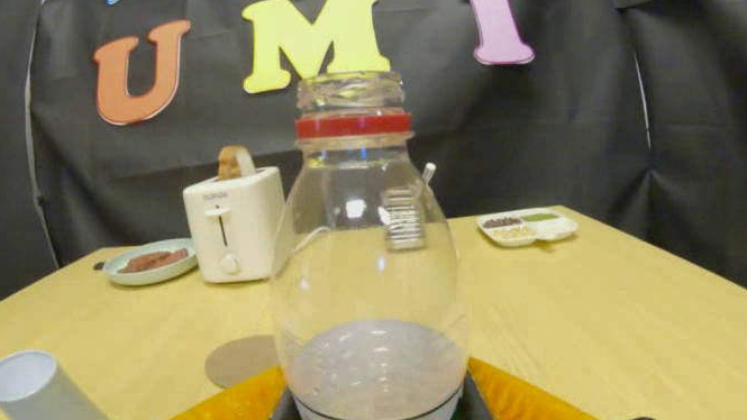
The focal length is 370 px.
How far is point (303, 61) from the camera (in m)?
0.776
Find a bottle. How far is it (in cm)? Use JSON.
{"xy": [369, 318], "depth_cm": 9.6}
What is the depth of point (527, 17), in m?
0.740
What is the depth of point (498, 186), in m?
0.822
